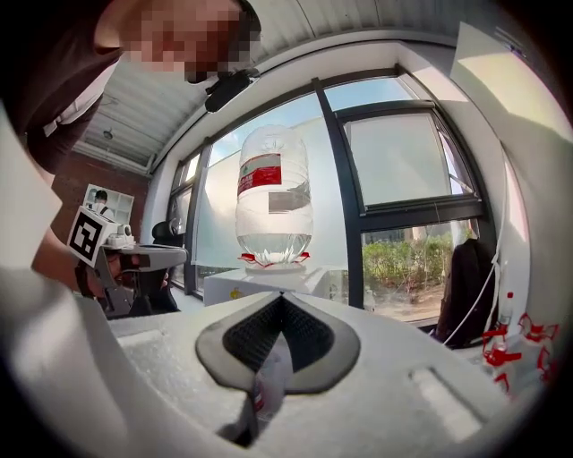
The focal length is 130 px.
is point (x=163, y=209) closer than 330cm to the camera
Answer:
Yes
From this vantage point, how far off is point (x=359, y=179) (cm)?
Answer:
It's 73.1cm away.
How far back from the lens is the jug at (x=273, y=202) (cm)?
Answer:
32.4cm, roughly.
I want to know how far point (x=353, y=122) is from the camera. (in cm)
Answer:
Close to 80.0cm.
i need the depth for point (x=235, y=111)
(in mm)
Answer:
Depth: 1328mm.
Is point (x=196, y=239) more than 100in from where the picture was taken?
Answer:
No
